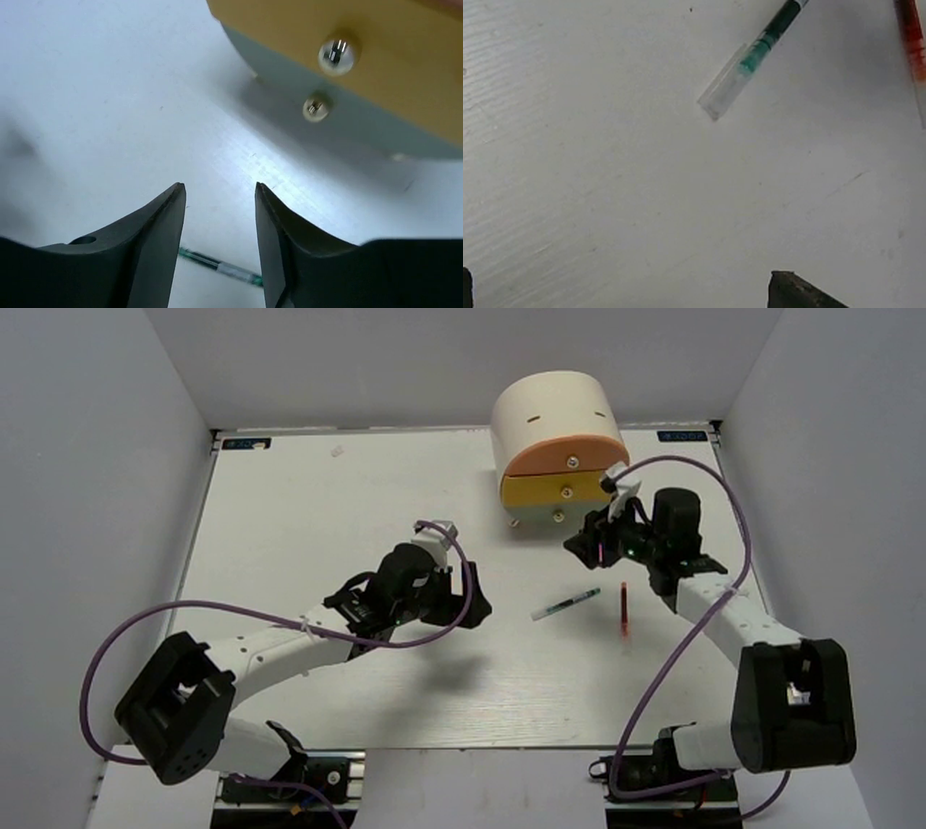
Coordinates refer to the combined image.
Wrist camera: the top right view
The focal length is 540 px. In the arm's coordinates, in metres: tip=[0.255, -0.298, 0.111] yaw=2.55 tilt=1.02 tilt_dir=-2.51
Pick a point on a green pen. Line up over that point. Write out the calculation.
Green pen: pixel (774, 25)
Going straight down, the gripper lands at: (519, 268)
Gap right in the image ≈ 0.134 m
Gap up in the image ≈ 0.130 m
Image right, in the arm's axes = (cos(yaw), sin(yaw)) = (cos(2.55), sin(2.55)) = (-0.830, 0.558)
Image up, in the arm's axes = (-sin(yaw), cos(yaw)) = (-0.558, -0.830)
Move = gap right × image right + gap up × image up = 0.134 × (-0.830, 0.558) + 0.130 × (-0.558, -0.830) = (-0.184, -0.033) m
Target = tip + move = (0.255, -0.298) + (-0.184, -0.033) = (0.071, -0.331) m
Distance to move = √((-0.184)² + (-0.033)²) = 0.187 m
Lined up to begin with (within 0.02 m)? 0.187 ≥ 0.02, so no
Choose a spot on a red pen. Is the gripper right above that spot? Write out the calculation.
Red pen: pixel (903, 9)
Going straight down, the gripper lands at: (519, 268)
Gap right in the image ≈ 0.240 m
Gap up in the image ≈ 0.160 m
Image right, in the arm's axes = (cos(yaw), sin(yaw)) = (cos(2.55), sin(2.55)) = (-0.830, 0.558)
Image up, in the arm's axes = (-sin(yaw), cos(yaw)) = (-0.558, -0.830)
Move = gap right × image right + gap up × image up = 0.240 × (-0.830, 0.558) + 0.160 × (-0.558, -0.830) = (-0.288, 0.001) m
Target = tip + move = (0.255, -0.298) + (-0.288, 0.001) = (-0.033, -0.297) m
Distance to move = √((-0.288)² + 0.001²) = 0.288 m
Lined up (within 0.02 m)? 0.288 ≥ 0.02, so no
